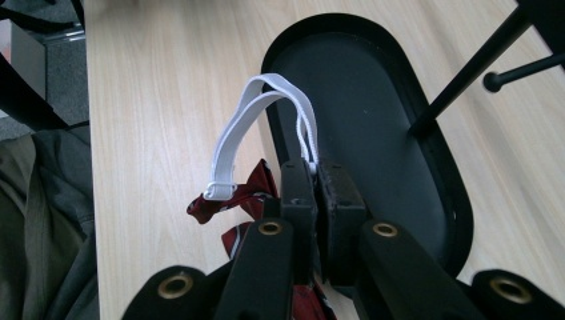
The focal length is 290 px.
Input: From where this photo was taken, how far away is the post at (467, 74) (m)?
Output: 0.197 m.
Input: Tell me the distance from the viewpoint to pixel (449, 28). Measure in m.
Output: 0.341 m.
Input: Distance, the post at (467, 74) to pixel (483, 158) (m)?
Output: 0.137 m.
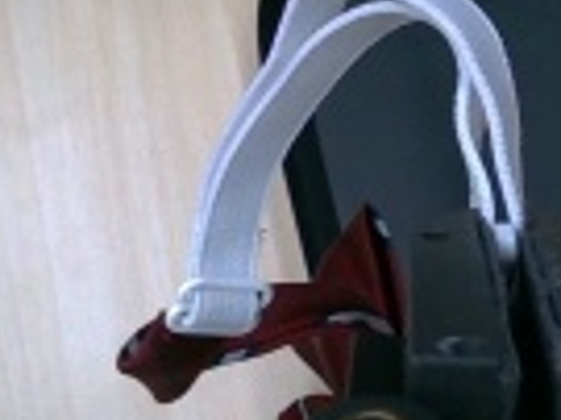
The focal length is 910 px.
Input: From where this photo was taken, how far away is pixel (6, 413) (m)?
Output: 0.323 m.
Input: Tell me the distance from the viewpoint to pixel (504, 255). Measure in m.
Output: 0.103 m.
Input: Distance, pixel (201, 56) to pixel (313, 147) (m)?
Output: 0.059 m.
